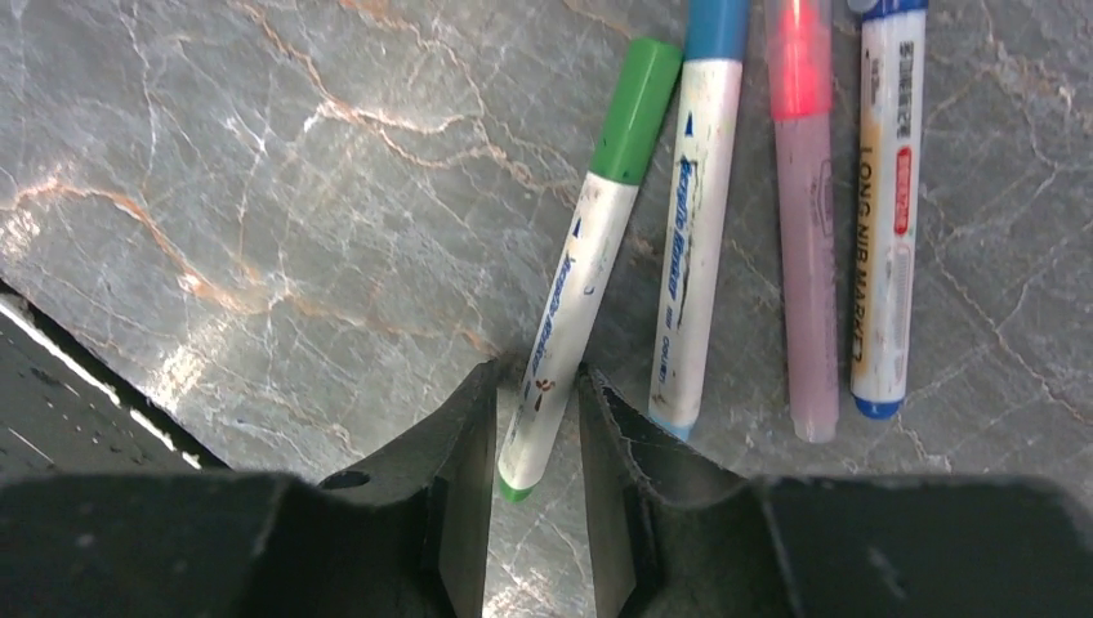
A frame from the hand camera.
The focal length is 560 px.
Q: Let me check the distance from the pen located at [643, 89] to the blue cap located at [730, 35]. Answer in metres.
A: 0.020 m or so.
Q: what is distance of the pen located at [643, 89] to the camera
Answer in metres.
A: Maybe 0.120 m.
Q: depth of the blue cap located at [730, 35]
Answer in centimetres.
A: Around 11.3 cm.
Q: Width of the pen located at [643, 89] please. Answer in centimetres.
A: Maybe 1.2 cm.
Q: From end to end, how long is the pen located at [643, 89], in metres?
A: Best guess, 0.125 m.
